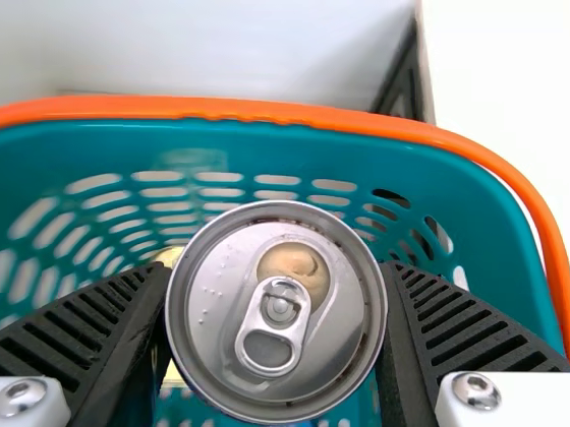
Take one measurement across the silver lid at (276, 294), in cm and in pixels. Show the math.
Physical size ≈ 5.6 cm
Endpoints: (276, 200), (276, 423)
Size in pixels = 423 - 200 = 223 px
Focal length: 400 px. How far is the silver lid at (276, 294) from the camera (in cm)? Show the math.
Depth = focal length * physical size / size in pixels = 400 * 5.6 / 223 = 10.0 cm
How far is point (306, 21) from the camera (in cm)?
29.9
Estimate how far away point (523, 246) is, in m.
0.171
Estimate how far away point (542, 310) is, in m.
0.159
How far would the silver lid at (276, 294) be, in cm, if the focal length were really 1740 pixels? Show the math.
Depth = focal length * physical size / size in pixels = 1740 * 5.6 / 223 = 43.7 cm
